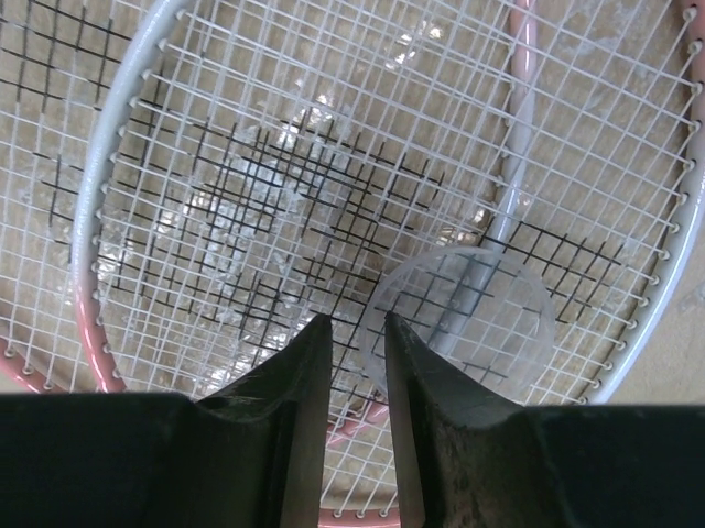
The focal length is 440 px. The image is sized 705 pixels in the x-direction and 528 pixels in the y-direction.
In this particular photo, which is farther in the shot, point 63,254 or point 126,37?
point 63,254

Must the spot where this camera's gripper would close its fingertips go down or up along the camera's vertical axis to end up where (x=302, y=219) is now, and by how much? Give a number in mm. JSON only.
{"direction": "up", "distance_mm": 35}

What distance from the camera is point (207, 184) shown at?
0.140 m

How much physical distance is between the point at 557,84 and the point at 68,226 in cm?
16.8

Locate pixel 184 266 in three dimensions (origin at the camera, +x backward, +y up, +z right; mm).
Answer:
(-150, 1, -61)

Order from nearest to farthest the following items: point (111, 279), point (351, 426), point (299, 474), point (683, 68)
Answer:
point (299, 474) → point (683, 68) → point (111, 279) → point (351, 426)

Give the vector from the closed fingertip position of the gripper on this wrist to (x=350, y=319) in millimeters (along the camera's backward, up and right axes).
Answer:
(-6, 0, -2)

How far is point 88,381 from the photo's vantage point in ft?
0.572

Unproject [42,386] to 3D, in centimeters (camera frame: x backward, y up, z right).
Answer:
(-17.2, -4.7, -12.8)

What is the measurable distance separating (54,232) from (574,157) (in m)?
0.178

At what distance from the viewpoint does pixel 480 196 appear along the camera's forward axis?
0.461 feet

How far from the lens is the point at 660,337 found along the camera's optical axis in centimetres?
16.2

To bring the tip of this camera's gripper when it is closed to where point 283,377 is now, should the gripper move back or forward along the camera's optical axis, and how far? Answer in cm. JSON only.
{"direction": "back", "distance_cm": 6.1}

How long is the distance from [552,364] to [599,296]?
31 mm

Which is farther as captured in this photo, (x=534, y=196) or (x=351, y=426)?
(x=351, y=426)

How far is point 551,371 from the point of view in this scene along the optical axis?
164 millimetres

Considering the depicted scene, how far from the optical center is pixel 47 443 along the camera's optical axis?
32 mm

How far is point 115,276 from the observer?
15.2cm

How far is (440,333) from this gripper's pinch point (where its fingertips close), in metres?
0.031

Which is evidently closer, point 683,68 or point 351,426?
point 683,68

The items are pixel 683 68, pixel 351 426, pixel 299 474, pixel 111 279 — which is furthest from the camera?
pixel 351 426

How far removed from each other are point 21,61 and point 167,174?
0.055 meters

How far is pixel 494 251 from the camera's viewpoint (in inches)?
5.74

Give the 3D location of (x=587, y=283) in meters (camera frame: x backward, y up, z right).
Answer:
(-0.151, -0.004, 0.079)

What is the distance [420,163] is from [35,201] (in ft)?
0.432

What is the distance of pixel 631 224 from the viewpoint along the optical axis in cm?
14.4

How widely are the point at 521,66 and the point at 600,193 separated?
0.048 metres
